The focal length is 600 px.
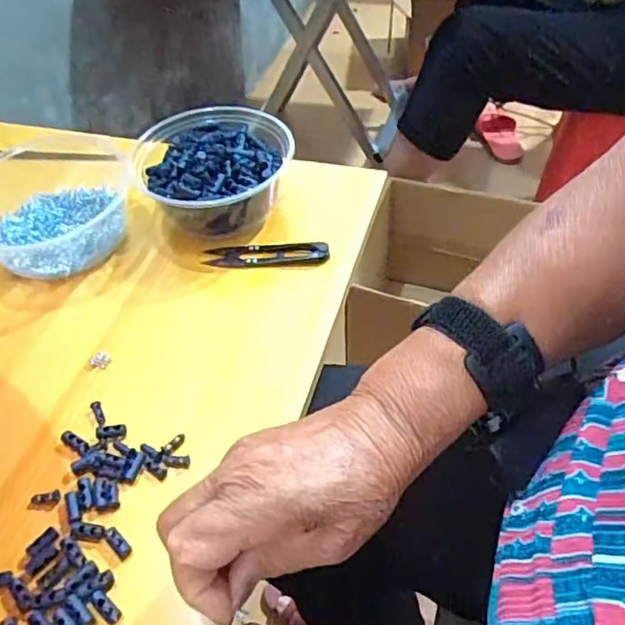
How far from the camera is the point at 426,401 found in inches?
11.44

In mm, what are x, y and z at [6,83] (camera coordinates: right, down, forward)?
(-474, -355, 917)

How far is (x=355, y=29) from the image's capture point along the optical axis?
1363 mm

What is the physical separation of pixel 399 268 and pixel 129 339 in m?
0.660

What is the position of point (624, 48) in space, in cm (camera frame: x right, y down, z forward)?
(46.6, -39.4, 88.2)

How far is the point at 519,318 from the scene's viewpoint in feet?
0.961

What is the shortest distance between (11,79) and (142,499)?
81.8 centimetres

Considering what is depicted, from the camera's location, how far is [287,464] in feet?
0.868

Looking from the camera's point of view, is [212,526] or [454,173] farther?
[454,173]

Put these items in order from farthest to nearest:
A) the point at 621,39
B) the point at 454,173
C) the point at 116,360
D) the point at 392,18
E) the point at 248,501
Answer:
1. the point at 392,18
2. the point at 454,173
3. the point at 621,39
4. the point at 116,360
5. the point at 248,501

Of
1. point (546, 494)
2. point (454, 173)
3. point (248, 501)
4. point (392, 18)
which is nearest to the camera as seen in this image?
point (248, 501)

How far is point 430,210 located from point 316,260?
54.8cm

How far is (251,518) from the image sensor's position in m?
0.252

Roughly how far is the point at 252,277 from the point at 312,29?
85.2 centimetres

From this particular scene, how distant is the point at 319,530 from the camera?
268 millimetres

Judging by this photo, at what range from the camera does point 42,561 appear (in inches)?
13.13

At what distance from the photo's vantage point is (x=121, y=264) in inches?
18.95

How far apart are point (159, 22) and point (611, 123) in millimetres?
963

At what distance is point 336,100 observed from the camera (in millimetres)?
1233

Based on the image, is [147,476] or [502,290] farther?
[147,476]

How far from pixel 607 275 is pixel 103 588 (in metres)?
0.305

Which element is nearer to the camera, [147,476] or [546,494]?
[546,494]

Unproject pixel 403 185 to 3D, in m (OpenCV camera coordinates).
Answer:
(0.146, -0.204, 0.952)
